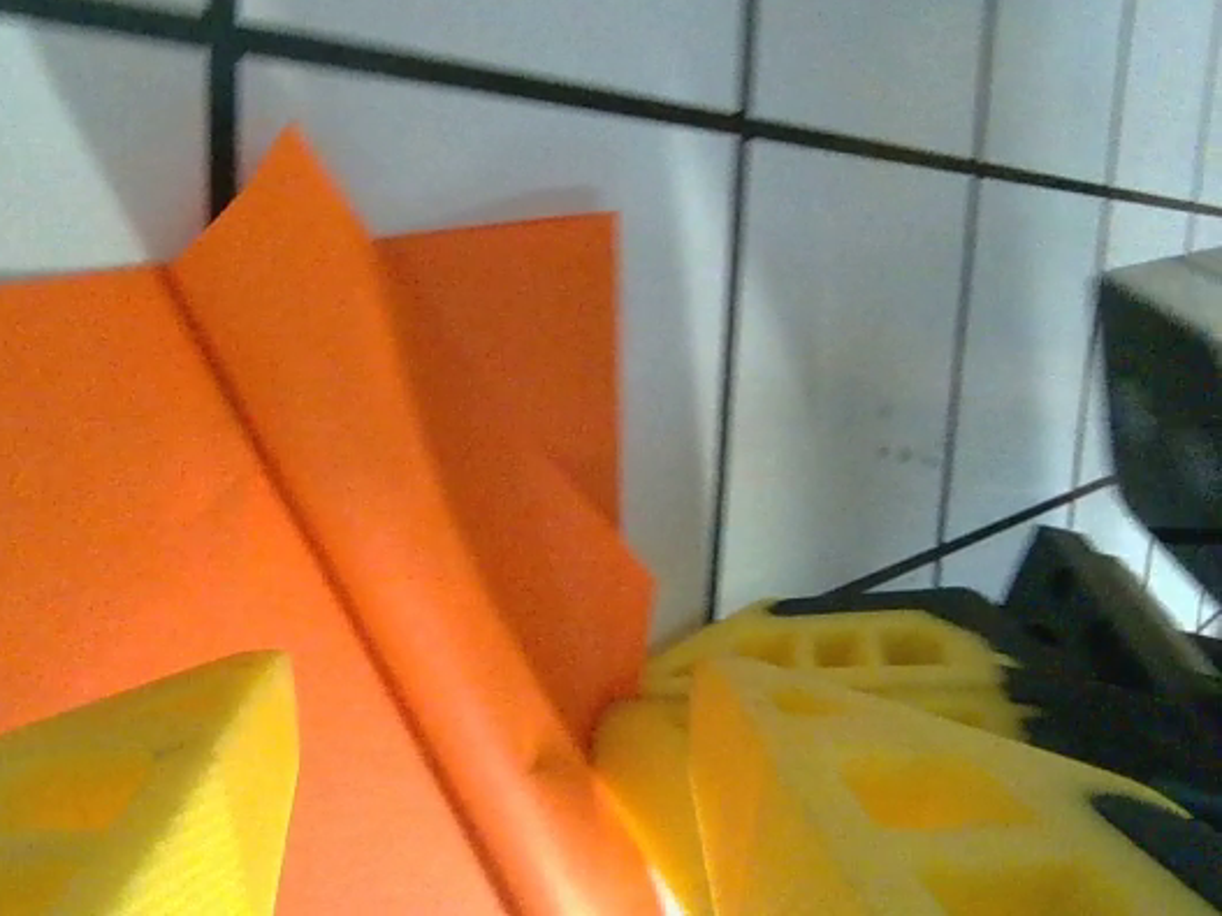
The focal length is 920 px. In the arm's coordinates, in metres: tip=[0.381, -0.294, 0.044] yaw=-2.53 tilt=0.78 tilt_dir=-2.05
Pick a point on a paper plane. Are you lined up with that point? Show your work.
Paper plane: pixel (297, 476)
Spot straight below the gripper: (313, 600)
Gap right in the picture ≈ -0.003 m
Gap up in the picture ≈ 0.017 m
Picture right, in the arm's axes = (cos(yaw), sin(yaw)) = (cos(-2.53), sin(-2.53)) = (-0.819, -0.574)
Picture up, in the arm's axes = (-sin(yaw), cos(yaw)) = (0.574, -0.819)
Move = gap right × picture right + gap up × picture up = -0.003 × (-0.819, -0.574) + 0.017 × (0.574, -0.819) = (0.012, -0.012) m
Goal = tip + move = (0.381, -0.294) + (0.012, -0.012) = (0.393, -0.306) m
Length of the move = √(0.012² + (-0.012)²) = 0.017 m
Lined up (within 0.02 m)? 0.017 < 0.02, so yes
